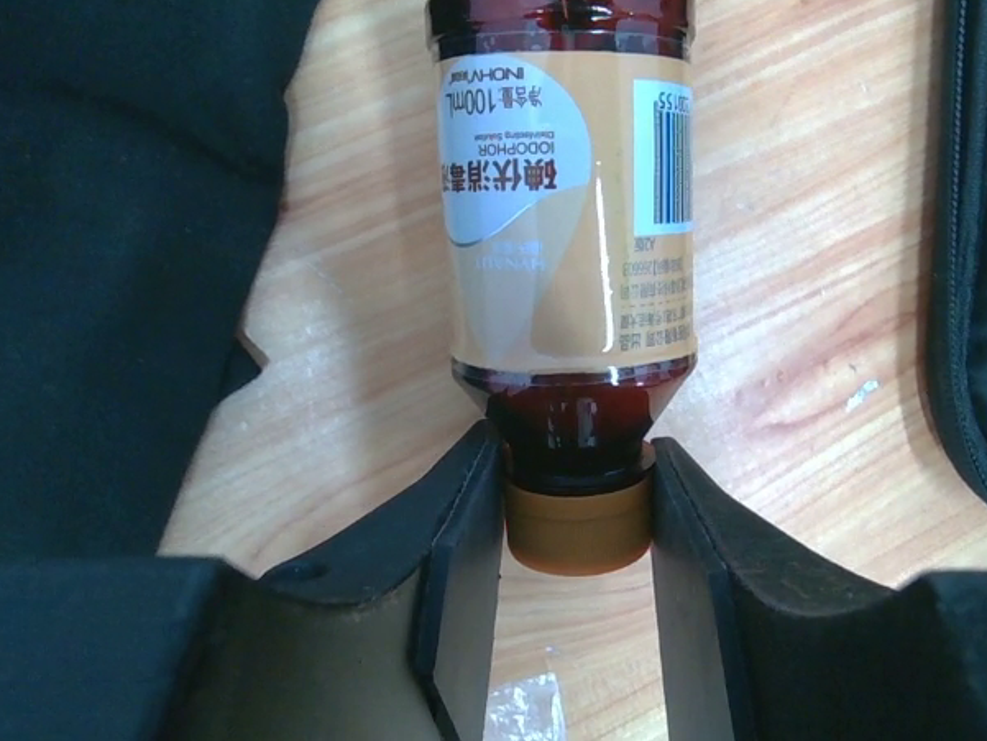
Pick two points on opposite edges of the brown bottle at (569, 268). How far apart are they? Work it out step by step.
Real size ≈ 4.0 cm
Edge pixels: (454, 269), (692, 267)
Size in the image = sqrt((692 - 454)^2 + (269 - 267)^2) = 238 px
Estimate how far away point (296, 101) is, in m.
0.133
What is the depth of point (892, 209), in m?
0.163
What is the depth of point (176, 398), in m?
0.130
